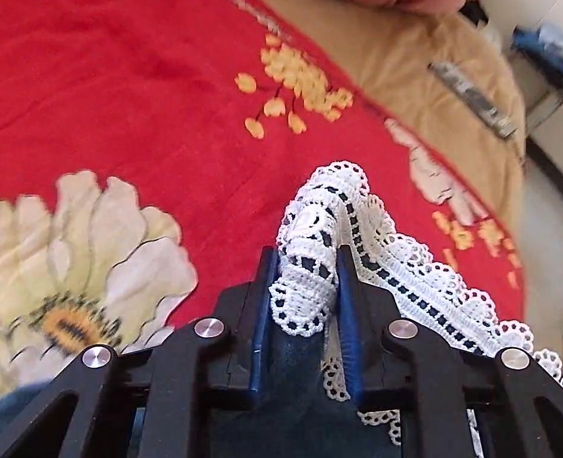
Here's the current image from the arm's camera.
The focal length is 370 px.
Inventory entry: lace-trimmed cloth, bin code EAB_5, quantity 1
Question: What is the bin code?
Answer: The bin code is EAB_5.

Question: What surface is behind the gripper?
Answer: red floral fabric

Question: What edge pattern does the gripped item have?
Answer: scalloped loops

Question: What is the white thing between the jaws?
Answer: lace trim

Question: Is the point at (188, 246) further away from the camera than the point at (223, 130)? (Y/N)
Answer: N

Question: Could you estimate how far the point at (557, 315) is from the camera?
Answer: The camera is separated from the point at (557, 315) by 1173 mm.

Question: Given the red floral blanket at (94, 58) and the point at (12, 251), return the one closer to the camera.
Answer: Comparing the red floral blanket at (94, 58) with the point at (12, 251), the nearer to the camera is the point at (12, 251).

